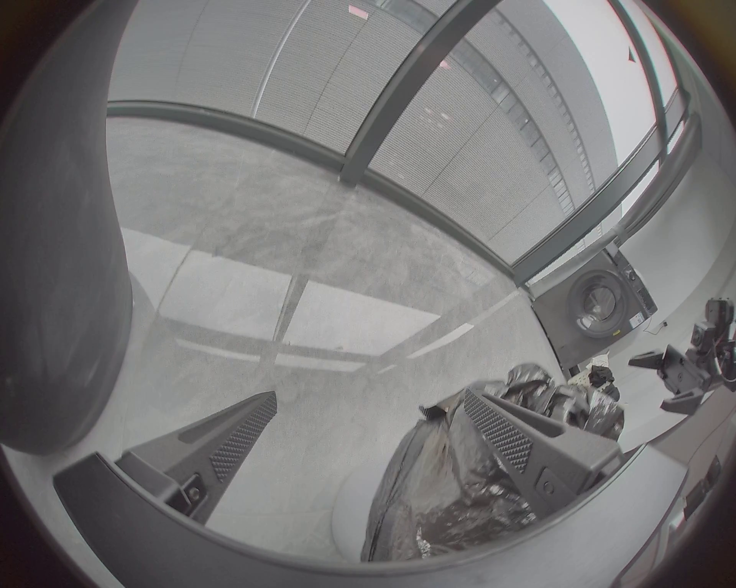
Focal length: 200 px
> Is the surface at (338,333) farther from the camera than the surface at (350,133), or is it the other way around?
the surface at (350,133)
> Range to the surface at (283,300)?
293 mm
> Is the surface at (247,175) nearer than 200 mm to the camera or not? (Y/N)
N
> Estimate the camera's range to the surface at (231,277).
265 mm
> Check whether the surface at (390,292) lies at a greater depth than the surface at (534,210). (Y/N)
N
